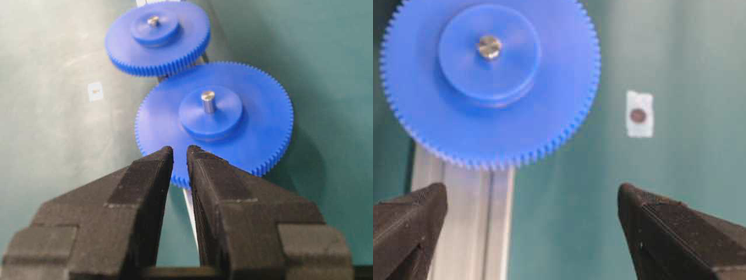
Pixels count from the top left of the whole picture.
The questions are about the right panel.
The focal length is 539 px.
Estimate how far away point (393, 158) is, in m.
0.354
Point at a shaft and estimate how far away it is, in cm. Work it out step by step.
Position in the image: (489, 46)
Opposite edges: (478, 47), (501, 47)
Size in the image = 501 - 478 = 23 px
Physical size ~ 1.2 cm
Depth = focal length * physical size / size in the image = 539 * 1.2 / 23 = 28.1 cm
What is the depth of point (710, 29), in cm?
38.9
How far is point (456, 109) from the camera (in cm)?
29.3
